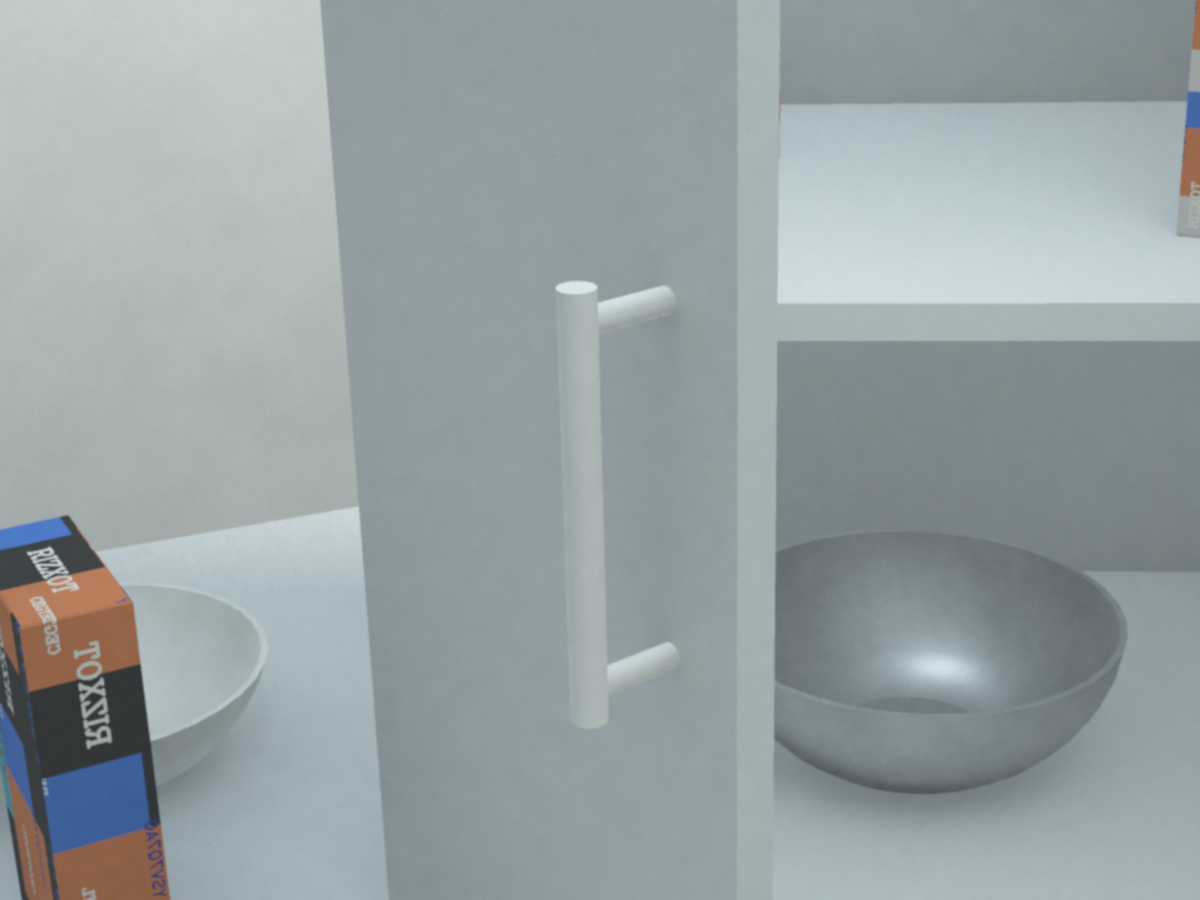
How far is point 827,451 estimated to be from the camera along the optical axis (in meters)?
1.040

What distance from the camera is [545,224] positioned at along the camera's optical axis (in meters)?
0.585

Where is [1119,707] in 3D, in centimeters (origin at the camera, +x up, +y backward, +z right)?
(-11.7, -92.3, 23.6)

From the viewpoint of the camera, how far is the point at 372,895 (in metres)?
0.825

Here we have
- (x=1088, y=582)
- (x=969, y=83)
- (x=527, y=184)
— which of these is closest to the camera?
(x=527, y=184)

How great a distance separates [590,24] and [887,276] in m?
0.210

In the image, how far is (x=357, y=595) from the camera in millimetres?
1080

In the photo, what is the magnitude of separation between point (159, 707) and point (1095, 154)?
1.632 ft

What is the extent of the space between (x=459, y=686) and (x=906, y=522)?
16.28 inches

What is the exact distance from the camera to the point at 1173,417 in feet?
3.343

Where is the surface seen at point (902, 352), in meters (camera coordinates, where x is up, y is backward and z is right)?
(0.049, -1.016, 0.151)

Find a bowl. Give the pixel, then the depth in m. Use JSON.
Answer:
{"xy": [935, 657], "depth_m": 0.943}

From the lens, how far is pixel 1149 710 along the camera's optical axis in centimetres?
92.0

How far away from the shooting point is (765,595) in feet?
1.847

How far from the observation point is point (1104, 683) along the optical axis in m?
0.825

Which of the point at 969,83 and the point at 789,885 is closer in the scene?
the point at 789,885

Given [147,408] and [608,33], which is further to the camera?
[147,408]

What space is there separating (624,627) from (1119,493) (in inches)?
19.84
